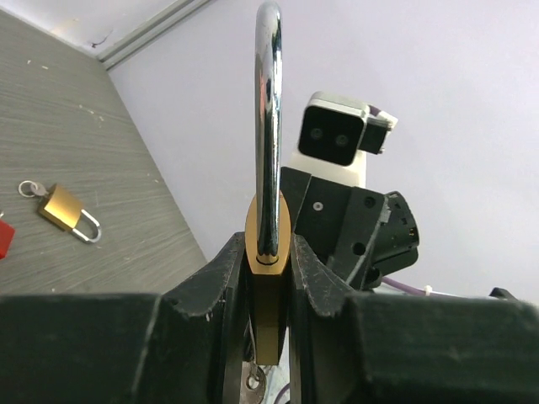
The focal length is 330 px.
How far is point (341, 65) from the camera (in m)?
0.68
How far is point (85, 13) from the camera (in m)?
0.60
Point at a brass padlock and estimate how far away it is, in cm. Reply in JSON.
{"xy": [61, 208], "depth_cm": 37.9}
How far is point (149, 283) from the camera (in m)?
0.48
